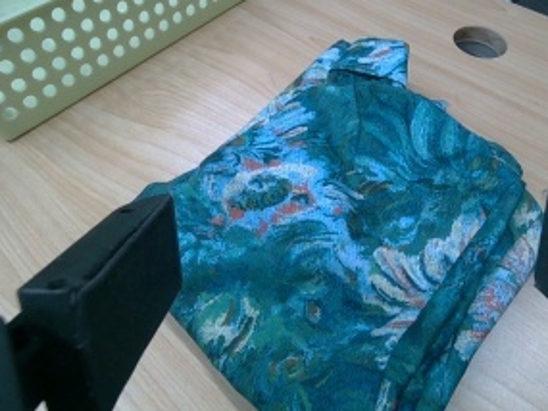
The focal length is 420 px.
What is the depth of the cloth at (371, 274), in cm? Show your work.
Real span ≈ 20.0 cm
Endpoints: (252, 119), (457, 384)
Apparent span = √((457 − 252)² + (384 − 119)²) = 335 px
Depth = focal length × real span ÷ apparent span = 420 × 20.0 ÷ 335 = 25.1 cm
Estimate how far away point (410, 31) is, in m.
0.395
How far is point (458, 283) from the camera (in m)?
0.209
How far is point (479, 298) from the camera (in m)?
0.216
